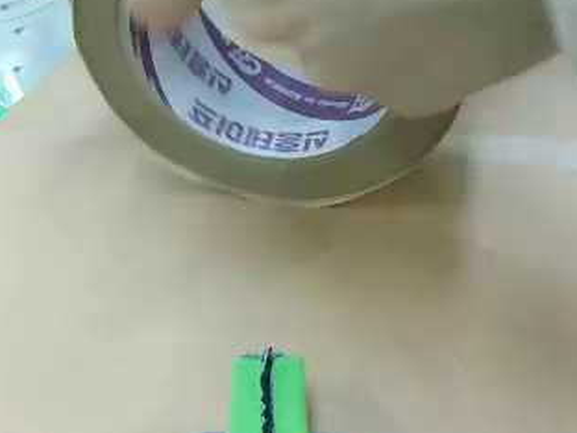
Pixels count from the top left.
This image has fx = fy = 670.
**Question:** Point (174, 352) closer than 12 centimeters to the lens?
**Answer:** no

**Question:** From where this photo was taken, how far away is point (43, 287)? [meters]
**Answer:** 0.200

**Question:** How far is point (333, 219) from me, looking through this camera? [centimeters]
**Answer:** 21.7

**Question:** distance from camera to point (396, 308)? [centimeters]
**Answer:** 17.9

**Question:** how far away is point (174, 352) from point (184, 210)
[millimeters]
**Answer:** 68

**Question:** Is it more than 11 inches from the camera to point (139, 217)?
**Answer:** no

